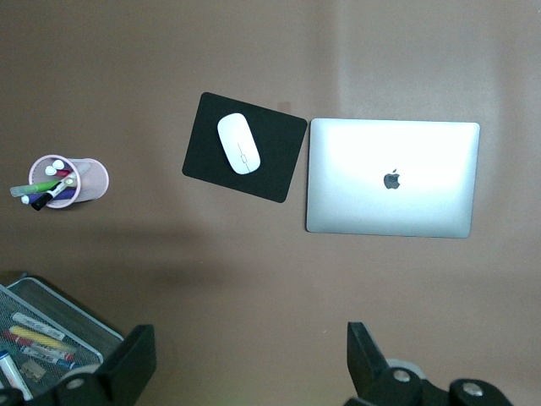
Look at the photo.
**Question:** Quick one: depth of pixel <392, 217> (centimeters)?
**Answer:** It's about 60.9 centimeters away.

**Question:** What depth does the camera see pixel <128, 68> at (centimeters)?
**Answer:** The depth is 61.7 centimeters.

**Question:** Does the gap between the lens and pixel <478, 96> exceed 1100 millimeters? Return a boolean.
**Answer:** false

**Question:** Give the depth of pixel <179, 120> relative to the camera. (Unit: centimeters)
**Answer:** Around 62.2 centimeters.

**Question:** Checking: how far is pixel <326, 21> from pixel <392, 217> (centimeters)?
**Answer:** Just about 37.6 centimeters.

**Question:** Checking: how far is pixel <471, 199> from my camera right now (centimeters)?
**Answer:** Pixel <471, 199> sits about 59.5 centimeters away.

